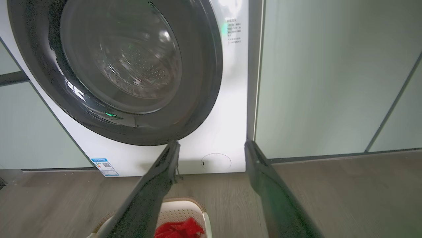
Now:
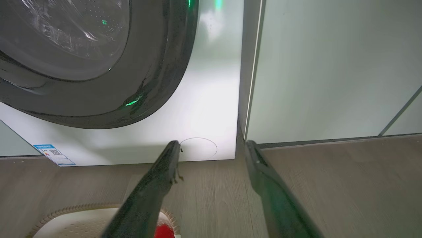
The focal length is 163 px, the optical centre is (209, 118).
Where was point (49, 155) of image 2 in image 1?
[100, 167]
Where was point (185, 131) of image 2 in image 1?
[207, 148]
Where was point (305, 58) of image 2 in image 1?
[291, 95]
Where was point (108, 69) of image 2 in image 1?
[162, 106]
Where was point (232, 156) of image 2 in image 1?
[243, 169]
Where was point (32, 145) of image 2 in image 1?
[90, 159]
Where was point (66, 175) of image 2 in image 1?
[109, 184]
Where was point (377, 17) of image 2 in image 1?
[338, 68]
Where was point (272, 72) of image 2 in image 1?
[269, 105]
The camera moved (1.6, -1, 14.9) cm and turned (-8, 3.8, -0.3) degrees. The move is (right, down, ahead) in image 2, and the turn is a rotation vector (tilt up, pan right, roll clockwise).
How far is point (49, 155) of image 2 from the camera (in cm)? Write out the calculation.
Match in image 1: (100, 167)
Lens distortion: too large to triangulate
Depth ≈ 48.7 cm
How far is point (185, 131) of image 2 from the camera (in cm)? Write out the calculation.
Match in image 1: (207, 148)
Lens distortion: small
Without the rotation = (207, 148) rotated by (8, -3.8, 0.3) degrees = (196, 125)
Disparity in x = 196 − 185 = 11 px
Pixels from centre = 196 − 209 = -13 px
Depth = (focal length × move right − pixels from centre × move ahead) ÷ disparity = (163 × 1.6 − (-13) × 14.9) ÷ 11 = (260.8 − (-193.7)) ÷ 11 = 454.5 ÷ 11 = 41.3 cm
